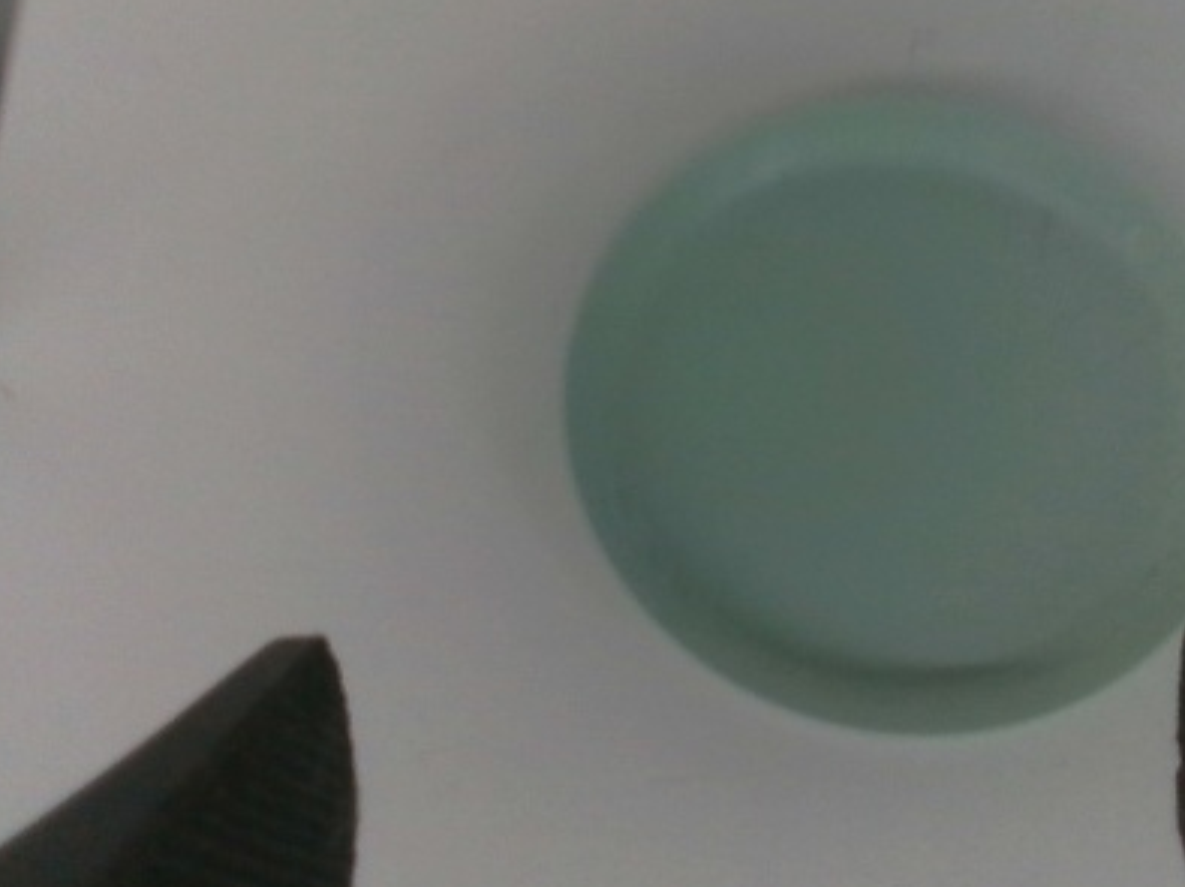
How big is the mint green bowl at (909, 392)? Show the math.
Actual span ≈ 18.2 cm
Opposite edges: (671, 182), (1143, 654)
Span in pixels = √((1143 - 671)² + (654 - 182)²) = 668 px
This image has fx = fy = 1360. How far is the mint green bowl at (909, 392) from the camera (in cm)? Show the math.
Depth = focal length · actual span / span in pixels = 1360 · 18.2 / 668 = 37.1 cm
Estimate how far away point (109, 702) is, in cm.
35.2
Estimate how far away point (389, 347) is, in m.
0.390
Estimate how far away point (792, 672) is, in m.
0.353
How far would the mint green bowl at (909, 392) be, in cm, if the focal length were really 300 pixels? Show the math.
Depth = focal length · actual span / span in pixels = 300 · 18.2 / 668 = 8.2 cm
